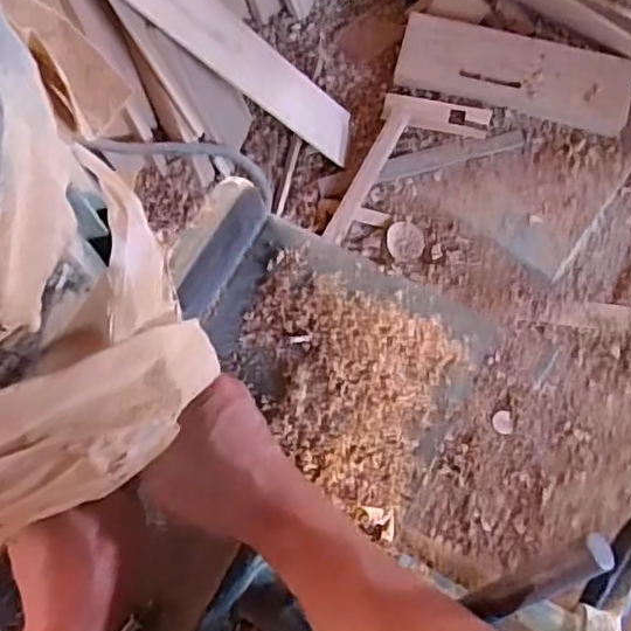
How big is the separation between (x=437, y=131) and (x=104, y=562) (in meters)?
1.264

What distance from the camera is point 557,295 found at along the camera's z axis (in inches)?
54.75

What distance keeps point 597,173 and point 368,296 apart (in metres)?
1.049

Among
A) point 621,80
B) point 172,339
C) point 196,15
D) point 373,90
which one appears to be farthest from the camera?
point 373,90

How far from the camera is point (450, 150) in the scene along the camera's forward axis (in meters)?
1.453

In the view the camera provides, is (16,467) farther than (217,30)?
No

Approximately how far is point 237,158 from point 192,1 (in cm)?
31.7

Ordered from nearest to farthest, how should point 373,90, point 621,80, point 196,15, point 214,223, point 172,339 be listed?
point 172,339 < point 214,223 < point 196,15 < point 621,80 < point 373,90

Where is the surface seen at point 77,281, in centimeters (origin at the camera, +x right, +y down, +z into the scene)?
(-7.4, -1.1, 21.3)

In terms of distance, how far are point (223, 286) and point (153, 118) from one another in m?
0.864

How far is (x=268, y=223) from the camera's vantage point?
59.9 cm

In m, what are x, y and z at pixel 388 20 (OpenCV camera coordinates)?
(0.169, -0.682, 1.549)

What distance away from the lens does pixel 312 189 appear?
1463 mm

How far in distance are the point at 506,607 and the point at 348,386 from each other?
0.233 metres

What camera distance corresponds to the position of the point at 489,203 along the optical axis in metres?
1.431

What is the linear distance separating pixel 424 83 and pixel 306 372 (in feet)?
3.588

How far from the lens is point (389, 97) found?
1.463m

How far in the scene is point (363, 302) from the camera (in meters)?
0.567

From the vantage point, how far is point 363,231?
1.432 meters

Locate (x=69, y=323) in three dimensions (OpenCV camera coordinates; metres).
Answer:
(-0.078, 0.002, 0.218)

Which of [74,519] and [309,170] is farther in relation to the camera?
[309,170]

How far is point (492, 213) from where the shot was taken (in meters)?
1.428

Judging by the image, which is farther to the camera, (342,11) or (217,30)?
(342,11)
